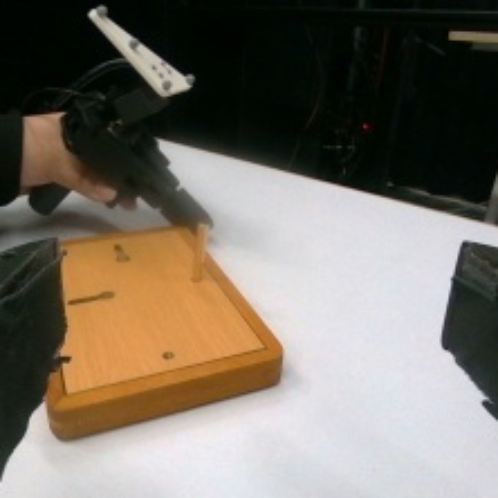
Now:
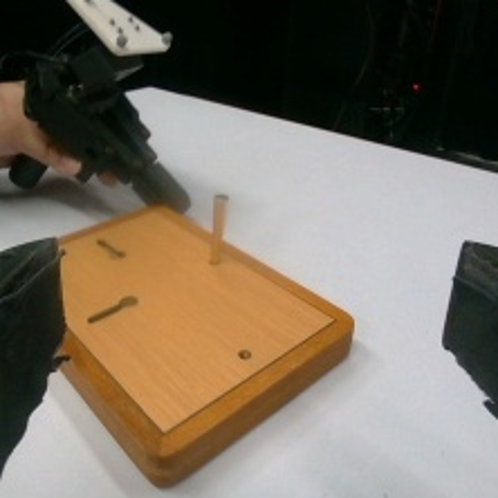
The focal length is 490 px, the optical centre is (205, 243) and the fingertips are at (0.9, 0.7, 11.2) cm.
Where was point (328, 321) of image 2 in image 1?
[258, 347]
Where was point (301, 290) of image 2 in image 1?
[252, 315]
